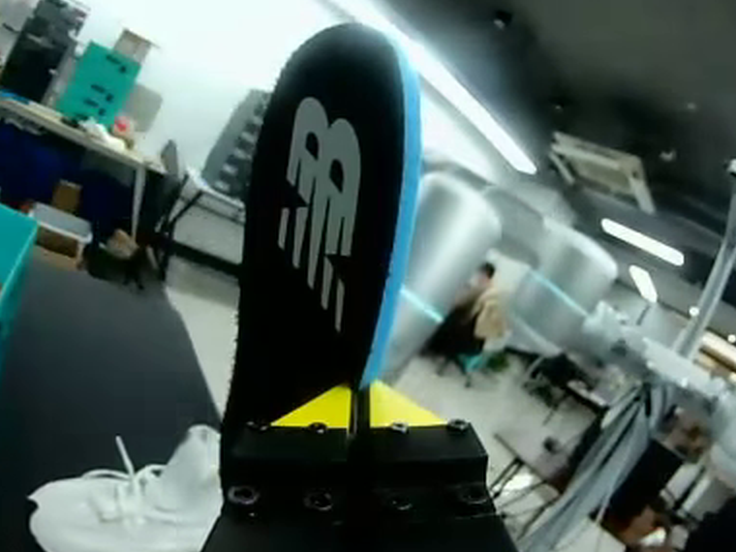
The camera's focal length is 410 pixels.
Find the real distance, not the image one, between the spot at pixel column 231, row 268 and the spot at pixel column 152, row 64.
Options: 2.94 metres | 1.83 metres
Answer: 1.83 metres
Find the real distance, not the image one, between the spot at pixel column 221, row 297 and the spot at pixel column 175, row 122.
Options: 1.37 metres | 2.33 metres
Answer: 1.37 metres
Find the real distance, not the image one, between the spot at pixel column 61, row 392 and the spot at pixel column 99, row 272.
Options: 5.26 metres | 1.96 metres | 3.21 metres
Answer: 1.96 metres
